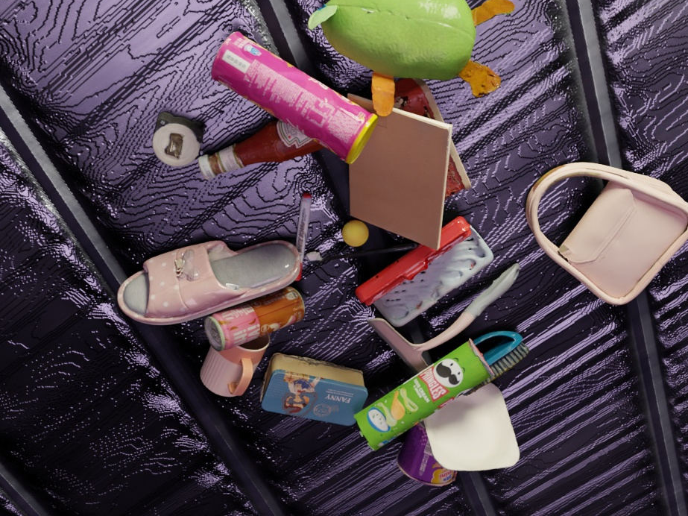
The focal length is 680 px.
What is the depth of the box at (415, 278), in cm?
105.5
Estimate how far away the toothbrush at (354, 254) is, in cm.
102.8
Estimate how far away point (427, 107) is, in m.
0.907
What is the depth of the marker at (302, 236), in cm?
103.8
